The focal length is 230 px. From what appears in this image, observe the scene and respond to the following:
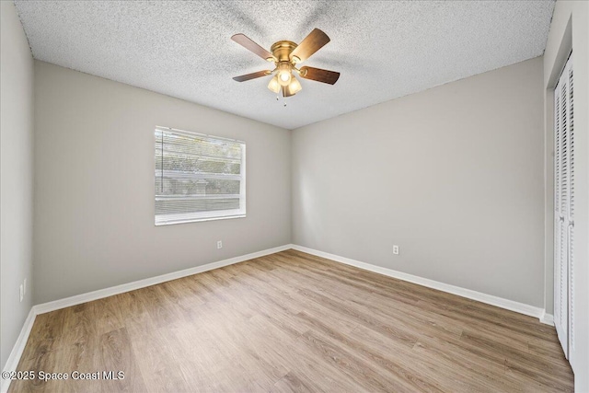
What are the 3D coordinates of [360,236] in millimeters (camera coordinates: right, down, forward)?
(1028, 619, 3541)

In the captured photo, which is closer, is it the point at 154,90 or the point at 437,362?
the point at 437,362

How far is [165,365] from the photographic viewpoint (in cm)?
156

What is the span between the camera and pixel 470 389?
137cm

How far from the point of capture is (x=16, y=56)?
5.45ft

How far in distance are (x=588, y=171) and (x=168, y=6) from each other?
2.60 m

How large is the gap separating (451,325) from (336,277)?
54.8 inches

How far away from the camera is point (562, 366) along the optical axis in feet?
5.01

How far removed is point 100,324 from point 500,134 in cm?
425

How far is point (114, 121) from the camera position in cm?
263

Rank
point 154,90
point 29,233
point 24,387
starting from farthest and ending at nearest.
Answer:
point 154,90 > point 29,233 > point 24,387

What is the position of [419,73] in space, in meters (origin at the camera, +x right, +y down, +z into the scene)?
(1.35, -1.34, 2.46)

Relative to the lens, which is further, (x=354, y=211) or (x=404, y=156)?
(x=354, y=211)

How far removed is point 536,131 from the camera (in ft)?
7.04

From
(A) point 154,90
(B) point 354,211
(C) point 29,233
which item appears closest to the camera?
(C) point 29,233

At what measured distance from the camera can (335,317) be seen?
2.15 meters

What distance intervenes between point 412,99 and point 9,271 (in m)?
4.16

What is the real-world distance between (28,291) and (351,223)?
12.1 feet

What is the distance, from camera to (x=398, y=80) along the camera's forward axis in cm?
262

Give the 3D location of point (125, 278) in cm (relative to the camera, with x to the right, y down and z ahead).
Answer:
(-201, 98, 270)

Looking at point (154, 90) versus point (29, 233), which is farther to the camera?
point (154, 90)

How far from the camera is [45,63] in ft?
7.41

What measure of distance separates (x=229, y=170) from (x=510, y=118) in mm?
3594
